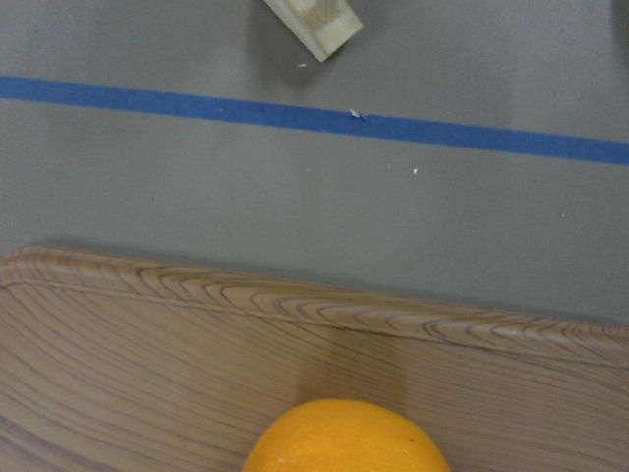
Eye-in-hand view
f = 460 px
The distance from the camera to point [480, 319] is 184 millimetres.
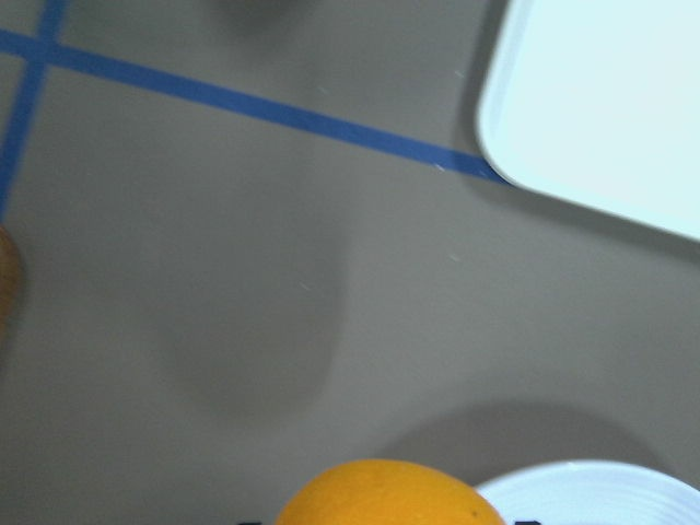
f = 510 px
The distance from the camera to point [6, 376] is 223 millimetres.
